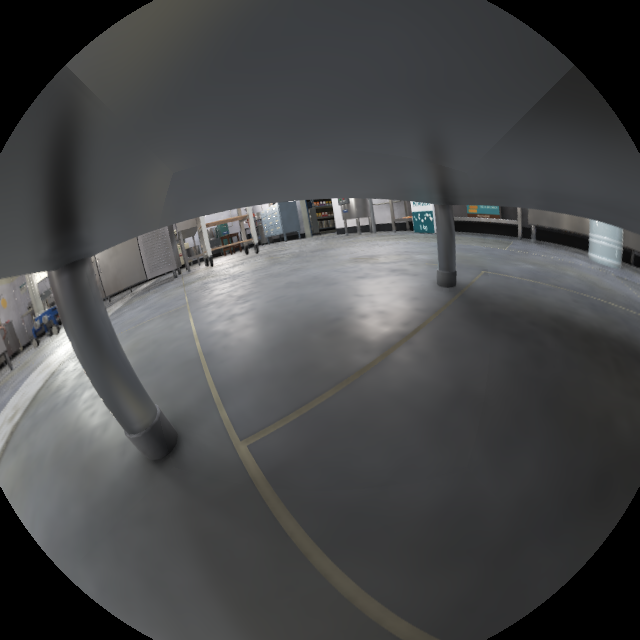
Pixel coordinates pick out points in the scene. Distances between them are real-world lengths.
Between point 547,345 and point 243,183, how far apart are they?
0.325 m

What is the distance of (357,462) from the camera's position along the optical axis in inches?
4.53

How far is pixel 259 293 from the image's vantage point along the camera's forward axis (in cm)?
54.6

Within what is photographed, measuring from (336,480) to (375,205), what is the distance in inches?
126.85

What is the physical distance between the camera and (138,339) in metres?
0.396

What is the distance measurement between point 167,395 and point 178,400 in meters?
0.025

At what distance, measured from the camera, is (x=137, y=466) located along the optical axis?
0.107 meters

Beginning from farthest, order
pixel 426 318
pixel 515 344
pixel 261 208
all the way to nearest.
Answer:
pixel 261 208
pixel 426 318
pixel 515 344

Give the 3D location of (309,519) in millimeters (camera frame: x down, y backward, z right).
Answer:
(109, -83, -6)

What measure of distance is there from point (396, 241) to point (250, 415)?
4.529 ft

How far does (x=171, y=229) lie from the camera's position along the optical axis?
203.3 cm

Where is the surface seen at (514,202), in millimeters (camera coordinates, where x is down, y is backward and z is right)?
(-150, -168, 249)

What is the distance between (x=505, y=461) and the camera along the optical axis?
0.080 m

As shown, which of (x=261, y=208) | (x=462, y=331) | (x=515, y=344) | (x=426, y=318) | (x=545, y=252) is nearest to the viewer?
(x=515, y=344)

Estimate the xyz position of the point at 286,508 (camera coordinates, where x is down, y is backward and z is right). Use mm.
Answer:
(109, -91, -19)

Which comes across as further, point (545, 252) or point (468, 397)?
point (545, 252)

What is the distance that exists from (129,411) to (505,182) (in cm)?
30.5

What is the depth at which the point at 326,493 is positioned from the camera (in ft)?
0.322

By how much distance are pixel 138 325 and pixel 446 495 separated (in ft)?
2.556

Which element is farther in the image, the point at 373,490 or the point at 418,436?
the point at 418,436

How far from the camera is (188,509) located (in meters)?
0.084

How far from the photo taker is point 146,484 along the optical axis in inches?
3.69

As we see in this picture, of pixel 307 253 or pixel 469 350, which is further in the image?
pixel 307 253
